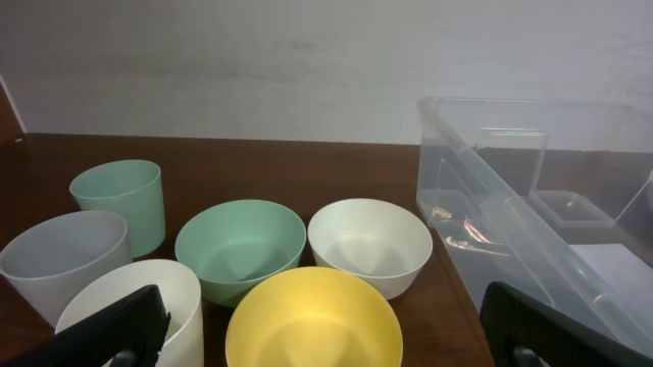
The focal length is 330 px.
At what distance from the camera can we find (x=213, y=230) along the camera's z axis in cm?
34.8

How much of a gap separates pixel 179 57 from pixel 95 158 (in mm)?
215

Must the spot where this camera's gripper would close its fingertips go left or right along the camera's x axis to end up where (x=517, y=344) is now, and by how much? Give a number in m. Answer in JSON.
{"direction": "right", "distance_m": 0.048}

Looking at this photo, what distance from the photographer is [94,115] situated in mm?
600

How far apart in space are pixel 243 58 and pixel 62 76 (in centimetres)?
31.6

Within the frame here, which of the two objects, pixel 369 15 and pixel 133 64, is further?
pixel 133 64

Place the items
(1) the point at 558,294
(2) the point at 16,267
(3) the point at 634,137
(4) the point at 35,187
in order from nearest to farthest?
(1) the point at 558,294
(2) the point at 16,267
(3) the point at 634,137
(4) the point at 35,187

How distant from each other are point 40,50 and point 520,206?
0.724 meters

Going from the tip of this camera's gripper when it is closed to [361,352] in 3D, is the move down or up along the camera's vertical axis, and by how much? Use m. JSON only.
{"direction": "down", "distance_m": 0.099}

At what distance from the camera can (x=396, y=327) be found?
235 millimetres

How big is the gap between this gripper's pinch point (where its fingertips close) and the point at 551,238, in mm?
153

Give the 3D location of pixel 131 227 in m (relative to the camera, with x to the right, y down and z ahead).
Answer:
(-0.191, 0.042, 0.320)

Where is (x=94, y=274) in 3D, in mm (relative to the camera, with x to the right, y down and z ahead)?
(-161, 62, 227)

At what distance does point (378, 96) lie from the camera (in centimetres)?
58.5

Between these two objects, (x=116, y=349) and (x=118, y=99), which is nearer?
(x=116, y=349)

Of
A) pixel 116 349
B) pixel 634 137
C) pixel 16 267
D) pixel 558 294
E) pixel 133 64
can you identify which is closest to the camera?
pixel 116 349

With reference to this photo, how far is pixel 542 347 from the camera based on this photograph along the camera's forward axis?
71 millimetres

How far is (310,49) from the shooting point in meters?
0.545

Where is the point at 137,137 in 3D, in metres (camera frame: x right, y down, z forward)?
(-0.356, -0.089, 0.617)

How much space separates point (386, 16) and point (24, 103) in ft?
2.126

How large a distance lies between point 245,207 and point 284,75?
293 millimetres

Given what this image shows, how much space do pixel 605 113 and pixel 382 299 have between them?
0.405m

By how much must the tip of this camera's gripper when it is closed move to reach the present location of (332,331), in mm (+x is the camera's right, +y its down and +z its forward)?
(5, 90, 182)

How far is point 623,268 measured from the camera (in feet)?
1.162

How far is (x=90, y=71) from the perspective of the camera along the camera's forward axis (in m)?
0.560

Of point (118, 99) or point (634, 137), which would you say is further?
point (118, 99)

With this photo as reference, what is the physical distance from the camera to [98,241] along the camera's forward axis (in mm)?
282
